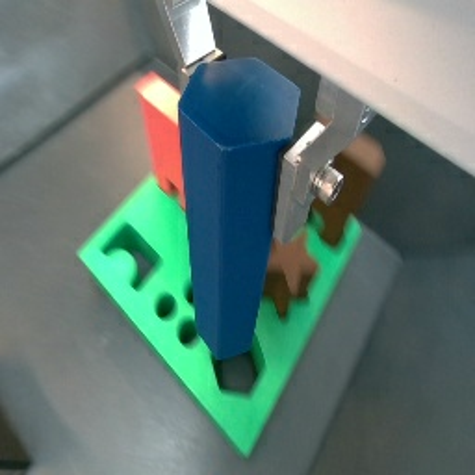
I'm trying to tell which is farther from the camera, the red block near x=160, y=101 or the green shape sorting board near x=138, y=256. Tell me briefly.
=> The green shape sorting board, by depth.
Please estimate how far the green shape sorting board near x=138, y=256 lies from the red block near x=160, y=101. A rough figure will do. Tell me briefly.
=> Estimated: 16 cm.
